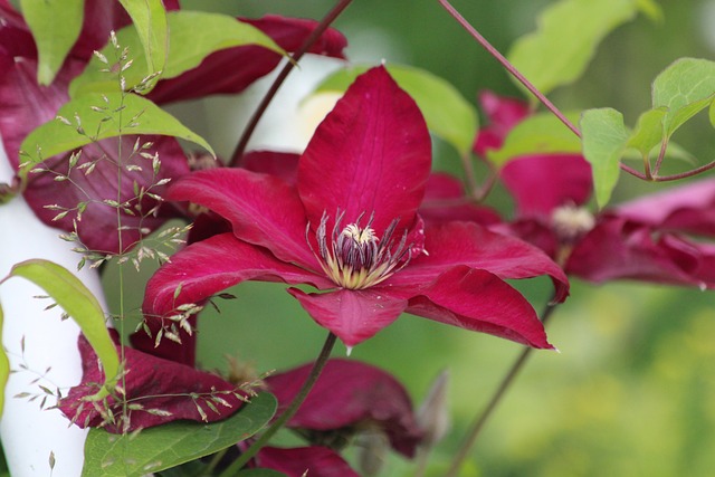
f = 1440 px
the stamen at pixel column 360, row 253 width, estimated ... 1.3 inches.
the red petal at pixel column 247, row 60 real-world length ... 2.5 inches.
depth reading for the stamen at pixel column 360, row 253 ... 17.5 inches.
